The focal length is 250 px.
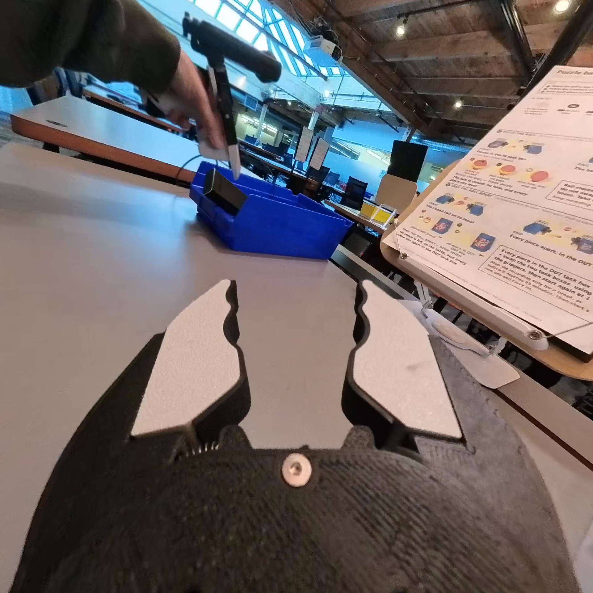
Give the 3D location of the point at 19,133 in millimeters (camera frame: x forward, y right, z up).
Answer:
(499, -555, 327)

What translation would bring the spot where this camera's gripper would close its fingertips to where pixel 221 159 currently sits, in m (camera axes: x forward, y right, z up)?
(0.249, -0.119, 0.209)

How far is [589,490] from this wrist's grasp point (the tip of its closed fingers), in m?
0.379

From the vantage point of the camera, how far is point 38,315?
18.8 cm

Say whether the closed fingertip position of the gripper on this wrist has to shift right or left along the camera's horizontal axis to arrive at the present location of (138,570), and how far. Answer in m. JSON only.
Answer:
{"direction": "left", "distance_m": 0.025}

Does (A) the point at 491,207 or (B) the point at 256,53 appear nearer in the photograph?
(B) the point at 256,53

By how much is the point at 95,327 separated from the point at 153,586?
21.4cm

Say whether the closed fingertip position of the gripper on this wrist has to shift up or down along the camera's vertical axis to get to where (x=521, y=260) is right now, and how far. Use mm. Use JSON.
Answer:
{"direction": "up", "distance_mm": 40}

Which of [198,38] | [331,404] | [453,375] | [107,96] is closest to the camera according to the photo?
[453,375]

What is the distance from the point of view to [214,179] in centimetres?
43.1

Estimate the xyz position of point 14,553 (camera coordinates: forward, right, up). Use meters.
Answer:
(0.097, -0.110, -0.100)

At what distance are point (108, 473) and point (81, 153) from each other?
2.521 feet

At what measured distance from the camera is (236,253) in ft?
1.412

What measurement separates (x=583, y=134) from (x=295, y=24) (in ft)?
19.485

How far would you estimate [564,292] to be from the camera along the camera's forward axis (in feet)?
0.968

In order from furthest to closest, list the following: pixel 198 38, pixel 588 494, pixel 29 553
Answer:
pixel 198 38
pixel 588 494
pixel 29 553

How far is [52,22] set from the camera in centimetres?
22.6

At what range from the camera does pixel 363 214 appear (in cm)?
250.0

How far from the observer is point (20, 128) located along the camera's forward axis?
0.495 m

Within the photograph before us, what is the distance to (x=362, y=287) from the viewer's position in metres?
0.117

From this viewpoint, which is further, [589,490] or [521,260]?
[521,260]

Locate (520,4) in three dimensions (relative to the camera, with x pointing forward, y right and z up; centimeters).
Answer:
(302.8, 272.7, 355.1)

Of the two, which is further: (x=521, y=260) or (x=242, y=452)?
(x=521, y=260)

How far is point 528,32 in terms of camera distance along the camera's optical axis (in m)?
3.251

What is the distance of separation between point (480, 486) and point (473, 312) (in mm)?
353

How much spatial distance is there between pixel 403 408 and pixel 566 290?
1.223 feet

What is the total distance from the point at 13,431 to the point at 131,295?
139mm
